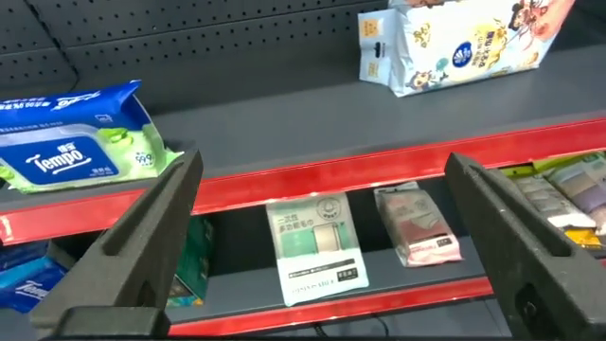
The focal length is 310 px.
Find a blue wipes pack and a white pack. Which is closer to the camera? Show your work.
Blue wipes pack: at (80, 140), depth ≈ 29.7 cm
White pack: at (318, 254), depth ≈ 61.2 cm
Comparison: 29.7 < 61.2
Answer: blue wipes pack
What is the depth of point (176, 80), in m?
0.50
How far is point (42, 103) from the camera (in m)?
0.28
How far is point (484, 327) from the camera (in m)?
0.92
